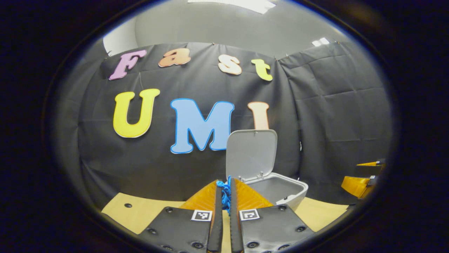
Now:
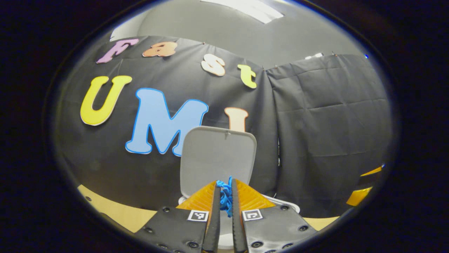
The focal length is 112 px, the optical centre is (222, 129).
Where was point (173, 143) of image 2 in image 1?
[210, 140]
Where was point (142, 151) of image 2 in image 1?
[185, 151]
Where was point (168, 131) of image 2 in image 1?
[204, 131]
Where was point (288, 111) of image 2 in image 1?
[305, 99]
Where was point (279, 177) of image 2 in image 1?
[301, 161]
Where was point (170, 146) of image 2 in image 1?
[207, 143]
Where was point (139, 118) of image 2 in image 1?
[178, 124]
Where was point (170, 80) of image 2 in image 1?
[195, 86]
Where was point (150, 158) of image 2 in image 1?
[192, 155]
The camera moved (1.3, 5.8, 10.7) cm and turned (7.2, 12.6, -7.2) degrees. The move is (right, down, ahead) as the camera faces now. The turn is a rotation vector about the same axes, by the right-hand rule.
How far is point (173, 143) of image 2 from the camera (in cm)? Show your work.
Match in image 1: (210, 140)
Lens distortion: small
Without the rotation = (210, 140) rotated by (-7.2, -12.6, 7.2) degrees = (181, 152)
Parallax in y = 152 − 143 = 9 px, too small to triangulate
Estimated depth ≈ 48.2 cm
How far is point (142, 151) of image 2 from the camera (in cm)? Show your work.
Match in image 1: (185, 151)
Lens distortion: too large to triangulate
Estimated depth ≈ 39.2 cm
